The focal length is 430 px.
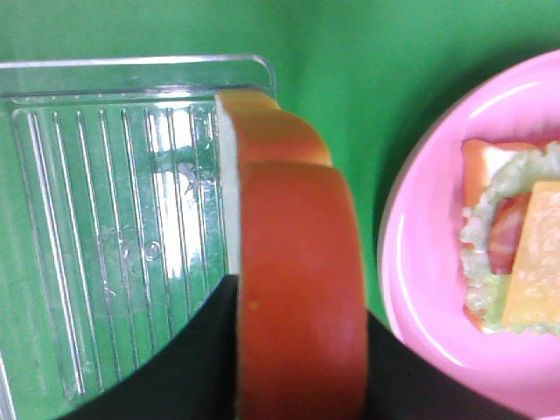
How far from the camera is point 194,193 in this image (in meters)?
0.232

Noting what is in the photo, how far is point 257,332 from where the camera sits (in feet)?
0.203

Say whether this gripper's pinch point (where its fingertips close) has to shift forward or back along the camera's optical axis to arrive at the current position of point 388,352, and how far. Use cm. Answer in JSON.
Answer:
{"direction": "back", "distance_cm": 4.2}

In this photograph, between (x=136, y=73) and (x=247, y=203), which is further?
(x=136, y=73)

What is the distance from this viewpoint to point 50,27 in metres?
0.206

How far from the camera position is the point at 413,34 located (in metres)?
0.224

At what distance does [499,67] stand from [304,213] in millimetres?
214

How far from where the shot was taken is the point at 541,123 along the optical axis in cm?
23.6

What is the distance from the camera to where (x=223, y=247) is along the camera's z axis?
241 mm

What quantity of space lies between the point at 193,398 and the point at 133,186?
0.178 meters

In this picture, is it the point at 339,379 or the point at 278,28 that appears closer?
the point at 339,379

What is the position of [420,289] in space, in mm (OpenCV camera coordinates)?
(82, 57, 250)

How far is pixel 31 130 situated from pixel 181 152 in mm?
73

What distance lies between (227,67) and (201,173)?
56 millimetres

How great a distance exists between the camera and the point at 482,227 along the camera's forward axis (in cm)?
22.6

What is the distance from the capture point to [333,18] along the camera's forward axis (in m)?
0.219

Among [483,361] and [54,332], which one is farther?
[483,361]

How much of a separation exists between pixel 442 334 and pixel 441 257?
47 millimetres

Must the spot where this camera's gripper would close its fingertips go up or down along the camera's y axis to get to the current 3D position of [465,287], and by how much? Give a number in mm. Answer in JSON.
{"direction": "down", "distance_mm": 25}

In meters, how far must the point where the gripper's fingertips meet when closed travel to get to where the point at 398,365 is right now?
0.051

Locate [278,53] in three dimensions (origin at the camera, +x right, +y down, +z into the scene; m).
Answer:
(0.000, -0.070, 0.220)

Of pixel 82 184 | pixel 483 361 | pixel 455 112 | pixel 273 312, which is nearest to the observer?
pixel 273 312

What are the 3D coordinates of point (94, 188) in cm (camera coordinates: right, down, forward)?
(-9.6, -0.1, 22.6)

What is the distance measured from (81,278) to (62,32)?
0.126 meters

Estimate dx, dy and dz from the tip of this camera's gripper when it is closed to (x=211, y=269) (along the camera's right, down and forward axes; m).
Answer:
(-0.038, 0.012, 0.123)

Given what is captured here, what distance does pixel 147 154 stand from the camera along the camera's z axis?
0.736 ft

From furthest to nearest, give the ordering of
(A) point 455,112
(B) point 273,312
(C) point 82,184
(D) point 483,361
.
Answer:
(D) point 483,361
(C) point 82,184
(A) point 455,112
(B) point 273,312
